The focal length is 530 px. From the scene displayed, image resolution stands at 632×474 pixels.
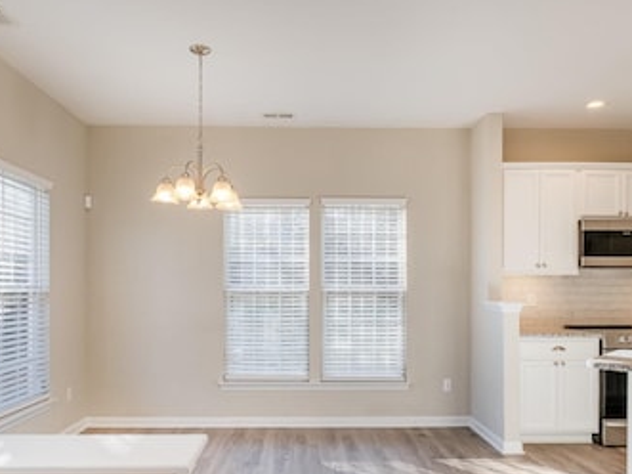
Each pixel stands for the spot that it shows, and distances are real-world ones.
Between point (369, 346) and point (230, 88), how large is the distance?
8.95 ft

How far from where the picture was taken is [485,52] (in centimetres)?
371

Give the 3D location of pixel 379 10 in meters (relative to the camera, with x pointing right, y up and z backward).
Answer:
(0.35, 1.25, -3.14)

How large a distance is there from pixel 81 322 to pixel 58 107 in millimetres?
1941

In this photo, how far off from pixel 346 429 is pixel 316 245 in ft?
6.02

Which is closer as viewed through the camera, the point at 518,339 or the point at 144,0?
the point at 144,0

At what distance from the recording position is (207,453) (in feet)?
14.1

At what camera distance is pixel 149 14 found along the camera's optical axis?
3.16 metres

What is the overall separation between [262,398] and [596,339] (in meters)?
3.14

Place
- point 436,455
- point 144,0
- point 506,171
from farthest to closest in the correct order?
point 506,171 → point 436,455 → point 144,0

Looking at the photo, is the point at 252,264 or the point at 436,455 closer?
the point at 436,455

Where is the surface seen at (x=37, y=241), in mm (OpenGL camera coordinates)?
(-2271, -54, -4324)

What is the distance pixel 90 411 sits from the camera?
504cm

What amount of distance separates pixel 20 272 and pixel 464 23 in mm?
3544

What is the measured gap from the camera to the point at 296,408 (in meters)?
5.16

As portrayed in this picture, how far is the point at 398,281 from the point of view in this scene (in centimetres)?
532

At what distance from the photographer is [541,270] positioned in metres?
5.03

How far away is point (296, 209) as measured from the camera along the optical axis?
5.35 meters

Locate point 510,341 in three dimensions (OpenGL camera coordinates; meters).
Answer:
(1.67, -0.91, -4.52)

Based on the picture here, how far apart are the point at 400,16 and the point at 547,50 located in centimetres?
115

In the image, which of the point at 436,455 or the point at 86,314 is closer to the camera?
the point at 436,455

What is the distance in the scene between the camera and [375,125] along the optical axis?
5338 millimetres

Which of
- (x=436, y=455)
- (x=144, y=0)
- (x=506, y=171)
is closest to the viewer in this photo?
(x=144, y=0)
